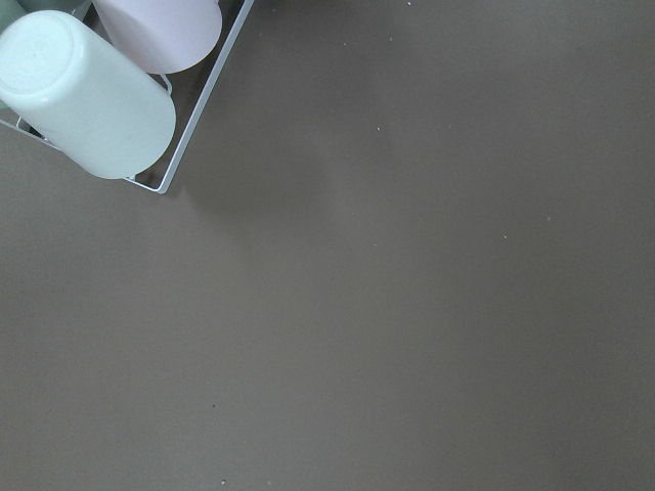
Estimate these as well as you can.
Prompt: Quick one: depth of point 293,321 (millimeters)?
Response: Around 389 mm

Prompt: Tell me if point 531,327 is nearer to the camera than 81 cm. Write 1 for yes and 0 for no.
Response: 1

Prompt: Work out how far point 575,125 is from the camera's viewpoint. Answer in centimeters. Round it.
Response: Around 39 cm

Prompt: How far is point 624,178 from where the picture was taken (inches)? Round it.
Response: Around 15 in

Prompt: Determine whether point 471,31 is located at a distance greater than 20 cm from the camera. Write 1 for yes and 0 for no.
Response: 1

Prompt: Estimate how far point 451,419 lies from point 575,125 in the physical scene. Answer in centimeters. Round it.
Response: Around 26 cm

